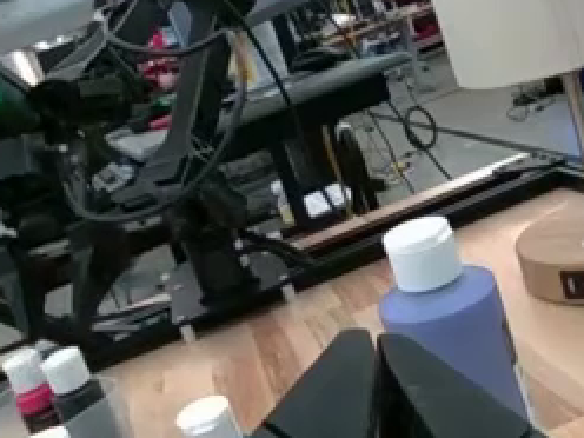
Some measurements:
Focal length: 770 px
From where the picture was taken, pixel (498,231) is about 74 centimetres away.
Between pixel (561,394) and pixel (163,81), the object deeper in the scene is pixel (163,81).
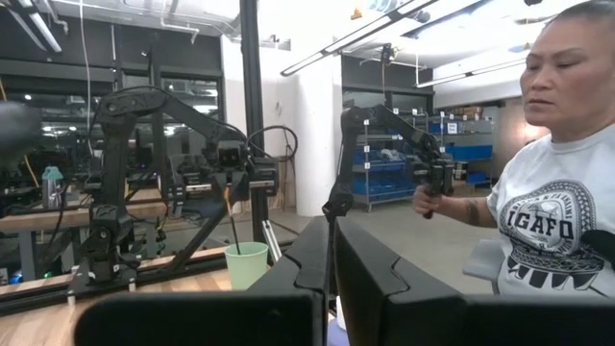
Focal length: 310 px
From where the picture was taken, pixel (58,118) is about 381 centimetres away.
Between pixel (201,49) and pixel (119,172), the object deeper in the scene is pixel (201,49).
